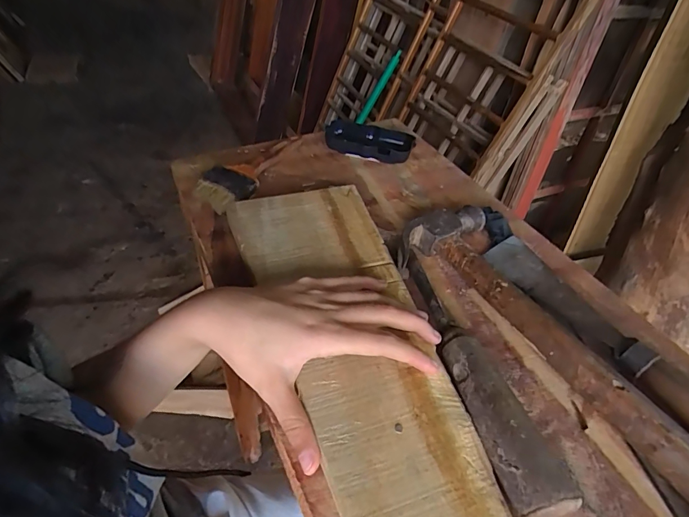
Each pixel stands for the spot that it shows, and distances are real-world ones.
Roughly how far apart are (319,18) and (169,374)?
1.961 metres

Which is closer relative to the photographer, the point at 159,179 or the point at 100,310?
the point at 100,310

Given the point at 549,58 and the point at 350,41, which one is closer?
the point at 549,58

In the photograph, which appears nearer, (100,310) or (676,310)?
(676,310)

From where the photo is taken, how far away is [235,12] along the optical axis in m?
2.387

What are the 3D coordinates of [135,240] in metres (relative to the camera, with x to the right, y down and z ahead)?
(-0.845, -0.072, 1.630)

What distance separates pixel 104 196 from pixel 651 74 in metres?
2.099

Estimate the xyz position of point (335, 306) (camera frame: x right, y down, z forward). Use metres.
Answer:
(-0.006, 0.033, 0.276)

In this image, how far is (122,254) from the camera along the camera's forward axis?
1.577 metres

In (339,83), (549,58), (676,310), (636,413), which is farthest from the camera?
(339,83)

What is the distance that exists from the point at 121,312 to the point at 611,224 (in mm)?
1643

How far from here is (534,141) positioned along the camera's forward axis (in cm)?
130.1

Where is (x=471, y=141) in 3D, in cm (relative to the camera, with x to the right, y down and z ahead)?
(40.2, -37.2, 127.4)

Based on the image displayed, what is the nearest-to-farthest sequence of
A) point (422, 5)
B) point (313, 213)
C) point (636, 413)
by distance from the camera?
point (636, 413), point (313, 213), point (422, 5)

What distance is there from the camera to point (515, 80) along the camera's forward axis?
114.0cm

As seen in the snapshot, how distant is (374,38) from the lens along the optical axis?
1.705 meters

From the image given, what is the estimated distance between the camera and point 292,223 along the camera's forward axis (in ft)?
1.223

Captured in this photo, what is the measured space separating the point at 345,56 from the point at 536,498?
1986 mm

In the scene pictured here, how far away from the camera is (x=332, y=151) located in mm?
512

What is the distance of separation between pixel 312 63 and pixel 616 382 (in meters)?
2.037

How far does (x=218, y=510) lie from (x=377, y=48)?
5.767 ft

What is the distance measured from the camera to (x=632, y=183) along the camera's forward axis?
1.159 meters

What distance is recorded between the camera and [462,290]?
1.187ft
